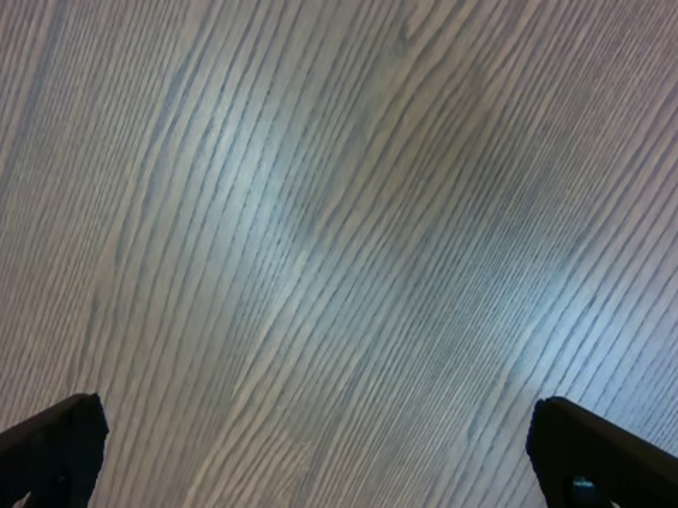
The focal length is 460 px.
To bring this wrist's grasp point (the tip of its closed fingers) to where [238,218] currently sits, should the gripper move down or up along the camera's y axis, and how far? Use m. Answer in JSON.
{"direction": "up", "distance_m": 0.059}

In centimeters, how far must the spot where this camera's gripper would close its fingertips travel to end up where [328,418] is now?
25.8

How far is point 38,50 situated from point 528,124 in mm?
320

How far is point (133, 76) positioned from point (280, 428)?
0.872 ft

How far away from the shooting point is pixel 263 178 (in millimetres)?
302

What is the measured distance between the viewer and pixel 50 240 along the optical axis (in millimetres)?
310

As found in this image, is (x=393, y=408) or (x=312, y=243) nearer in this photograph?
(x=312, y=243)

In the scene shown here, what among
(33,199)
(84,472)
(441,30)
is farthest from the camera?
(33,199)

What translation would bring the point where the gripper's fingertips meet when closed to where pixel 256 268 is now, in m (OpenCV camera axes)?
(-0.052, -0.024, 0.220)

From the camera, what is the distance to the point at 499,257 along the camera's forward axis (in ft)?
1.028

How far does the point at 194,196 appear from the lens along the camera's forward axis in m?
0.305

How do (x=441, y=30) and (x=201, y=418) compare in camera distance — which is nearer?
(x=441, y=30)

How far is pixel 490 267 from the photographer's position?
315 millimetres

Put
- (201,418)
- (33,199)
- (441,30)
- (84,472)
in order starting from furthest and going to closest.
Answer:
(201,418), (33,199), (441,30), (84,472)

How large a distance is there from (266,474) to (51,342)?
0.189 meters

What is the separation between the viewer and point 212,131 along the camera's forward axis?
0.971ft

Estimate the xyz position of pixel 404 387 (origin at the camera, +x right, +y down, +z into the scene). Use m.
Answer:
(0.047, 0.096, 0.333)

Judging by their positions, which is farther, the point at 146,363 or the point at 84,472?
the point at 146,363

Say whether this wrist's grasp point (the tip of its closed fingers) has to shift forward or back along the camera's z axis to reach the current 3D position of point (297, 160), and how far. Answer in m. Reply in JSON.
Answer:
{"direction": "forward", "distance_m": 0.205}

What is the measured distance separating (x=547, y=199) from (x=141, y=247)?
0.275 metres

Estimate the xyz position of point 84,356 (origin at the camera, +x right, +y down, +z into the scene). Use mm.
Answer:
(-189, 76, 328)

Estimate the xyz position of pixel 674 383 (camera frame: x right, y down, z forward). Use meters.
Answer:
(0.235, 0.091, 0.331)

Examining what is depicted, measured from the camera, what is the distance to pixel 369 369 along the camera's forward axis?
330 millimetres

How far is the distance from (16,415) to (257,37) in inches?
13.07

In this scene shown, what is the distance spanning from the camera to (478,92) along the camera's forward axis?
0.958ft

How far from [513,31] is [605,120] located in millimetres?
81

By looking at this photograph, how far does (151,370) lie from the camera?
1.085 feet
